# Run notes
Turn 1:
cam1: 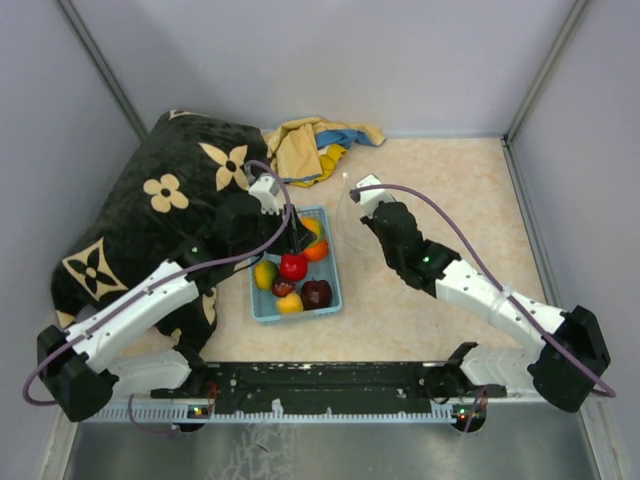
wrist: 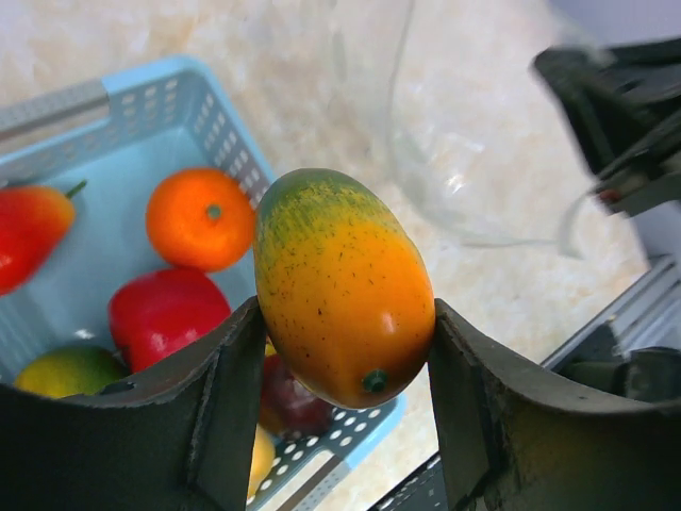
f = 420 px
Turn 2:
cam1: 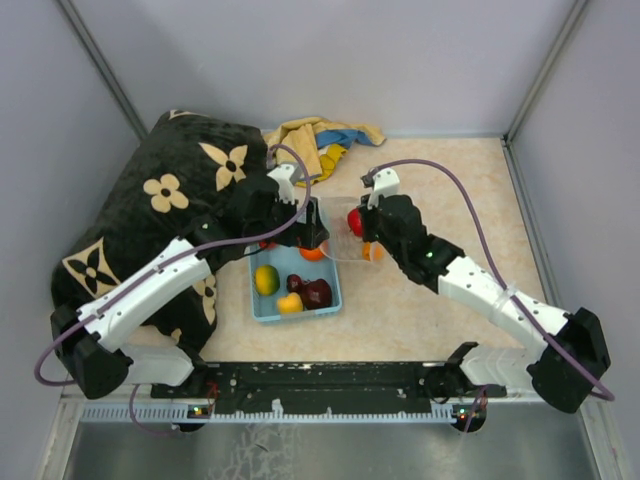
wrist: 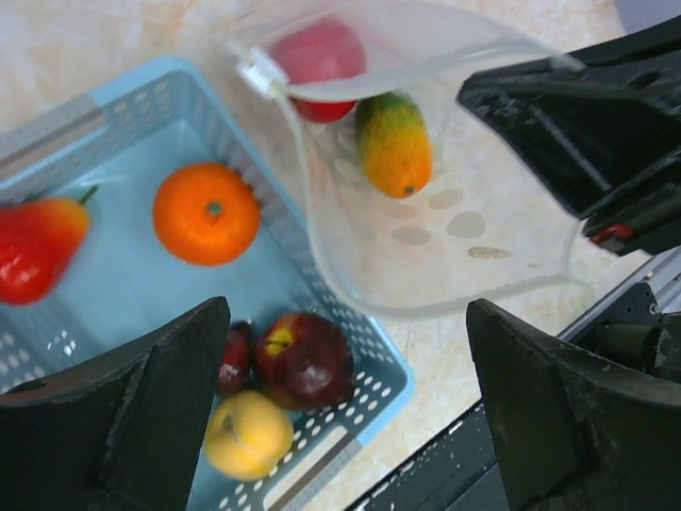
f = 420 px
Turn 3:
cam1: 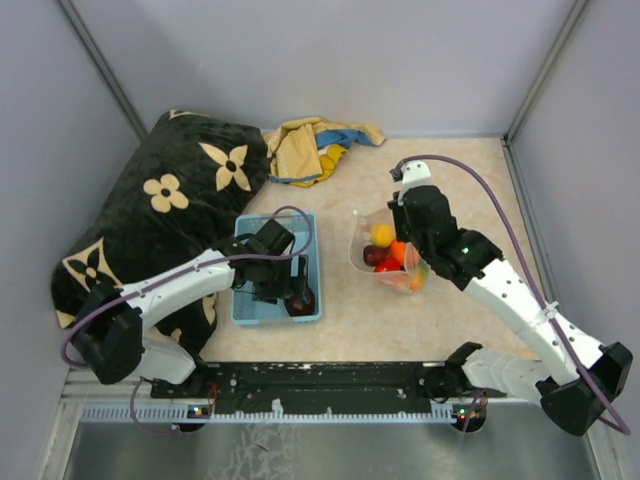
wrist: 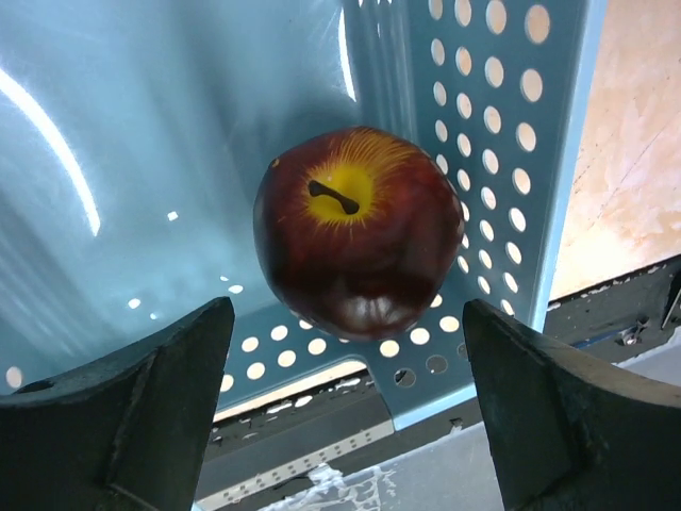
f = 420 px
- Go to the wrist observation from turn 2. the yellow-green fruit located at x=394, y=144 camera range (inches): 13.1
